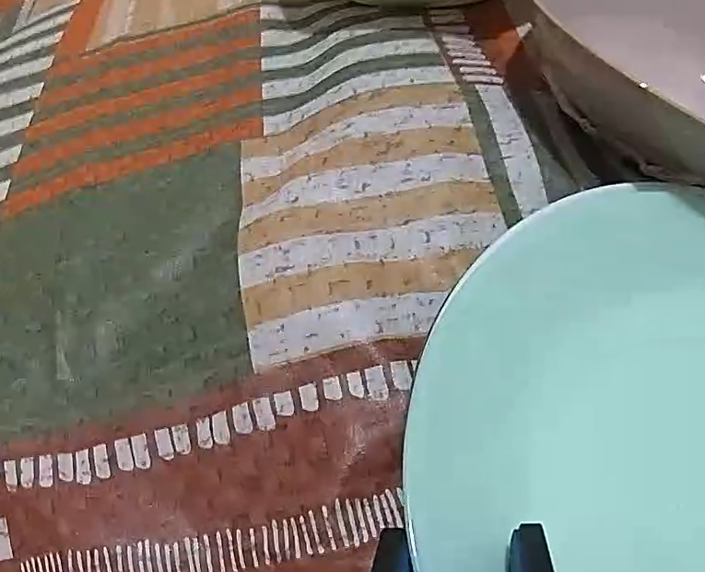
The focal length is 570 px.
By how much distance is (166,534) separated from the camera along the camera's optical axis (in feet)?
0.455

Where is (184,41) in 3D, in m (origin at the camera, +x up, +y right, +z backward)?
(0.127, -0.090, -0.264)

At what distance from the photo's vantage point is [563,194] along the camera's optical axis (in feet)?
0.598

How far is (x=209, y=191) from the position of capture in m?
0.197

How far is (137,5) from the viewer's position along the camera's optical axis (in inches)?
11.57

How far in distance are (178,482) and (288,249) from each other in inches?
3.00

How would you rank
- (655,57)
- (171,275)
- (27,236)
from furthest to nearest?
(655,57), (27,236), (171,275)

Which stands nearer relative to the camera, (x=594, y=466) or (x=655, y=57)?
(x=594, y=466)

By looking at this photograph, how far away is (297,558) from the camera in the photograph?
0.432 feet

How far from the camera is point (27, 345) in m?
0.171

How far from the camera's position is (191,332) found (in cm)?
16.7

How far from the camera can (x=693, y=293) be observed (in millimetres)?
149

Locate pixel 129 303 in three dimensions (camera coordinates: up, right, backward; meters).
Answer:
(-0.003, -0.073, -0.176)

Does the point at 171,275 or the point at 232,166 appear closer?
the point at 171,275

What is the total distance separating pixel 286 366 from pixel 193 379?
2.9 cm

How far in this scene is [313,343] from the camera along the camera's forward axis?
0.159 meters

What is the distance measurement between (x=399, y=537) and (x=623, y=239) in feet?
0.352

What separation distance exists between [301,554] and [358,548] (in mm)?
15

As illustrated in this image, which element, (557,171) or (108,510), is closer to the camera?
(108,510)

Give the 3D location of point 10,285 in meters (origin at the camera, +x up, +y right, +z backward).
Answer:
(0.007, -0.130, -0.187)

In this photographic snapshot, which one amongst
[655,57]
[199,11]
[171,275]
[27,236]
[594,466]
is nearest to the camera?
[594,466]

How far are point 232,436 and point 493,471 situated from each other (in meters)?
0.072

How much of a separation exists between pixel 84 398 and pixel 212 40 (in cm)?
18.5
